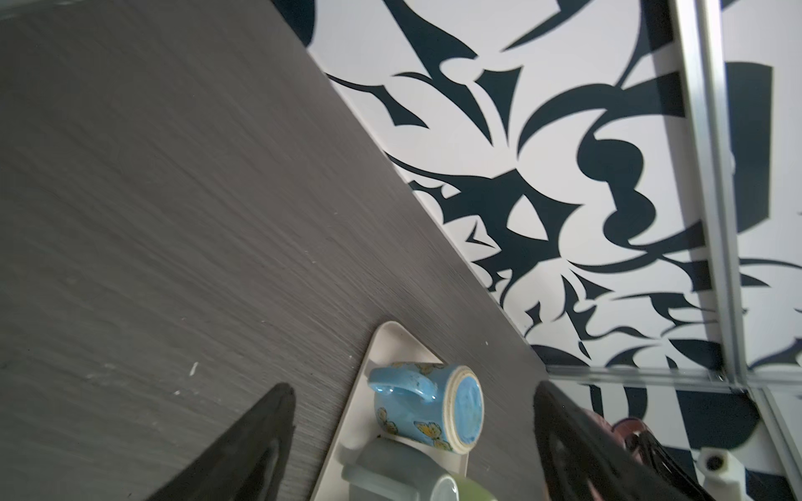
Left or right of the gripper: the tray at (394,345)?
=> Left for the tray at (394,345).
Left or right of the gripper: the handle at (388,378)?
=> Left for the handle at (388,378).
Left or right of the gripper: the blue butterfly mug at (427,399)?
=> Right for the blue butterfly mug at (427,399).
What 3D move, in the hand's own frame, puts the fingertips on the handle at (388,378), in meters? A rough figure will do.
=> Measured from the fingertips in the gripper frame, the handle at (388,378) lies 0.02 meters left, 0.18 meters down and 0.15 meters forward.
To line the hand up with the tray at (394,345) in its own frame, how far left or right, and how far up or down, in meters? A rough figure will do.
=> In the gripper's own frame, pointing the fingers straight at the tray at (394,345) calls for a shift of 0.02 meters left and 0.22 meters down.
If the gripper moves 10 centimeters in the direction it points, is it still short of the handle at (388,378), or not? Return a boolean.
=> True
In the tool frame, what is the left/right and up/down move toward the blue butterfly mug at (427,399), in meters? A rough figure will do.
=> Move the gripper 0.02 meters right and 0.19 meters down.
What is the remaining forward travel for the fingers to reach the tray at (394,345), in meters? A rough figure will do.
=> Something like 0.23 meters.
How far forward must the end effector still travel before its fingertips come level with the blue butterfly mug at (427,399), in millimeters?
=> The blue butterfly mug at (427,399): 134 millimeters.
